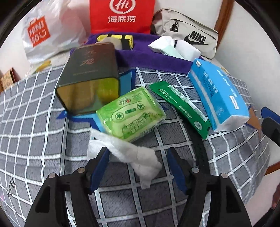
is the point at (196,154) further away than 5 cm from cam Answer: yes
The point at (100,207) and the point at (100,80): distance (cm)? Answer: about 14.0 cm
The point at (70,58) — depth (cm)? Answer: about 12.2 cm
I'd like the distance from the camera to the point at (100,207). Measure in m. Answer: about 0.085 m
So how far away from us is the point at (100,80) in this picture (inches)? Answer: about 4.1 in
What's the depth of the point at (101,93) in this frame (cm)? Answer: about 12.0 cm
